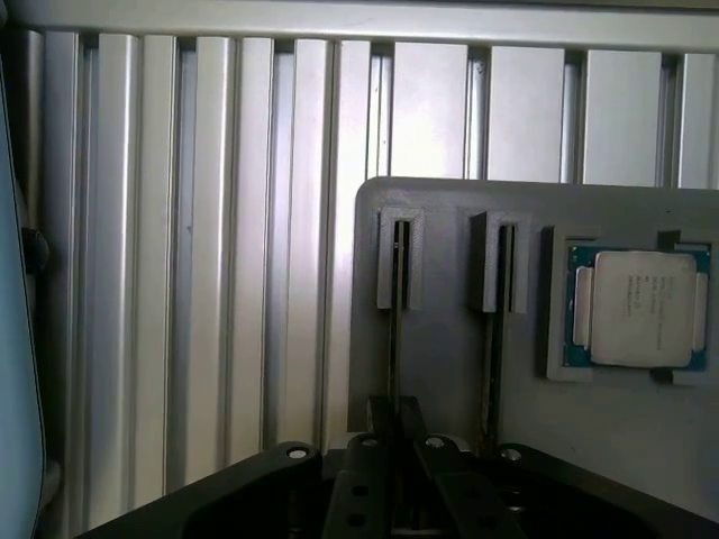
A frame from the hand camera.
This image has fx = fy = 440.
Operator: I'm about to grab the square silver processor chip. How wide is it?
Robot: 1.5 inches
Operator: How far does the camera sit from the square silver processor chip?
Robot: 6.2 inches
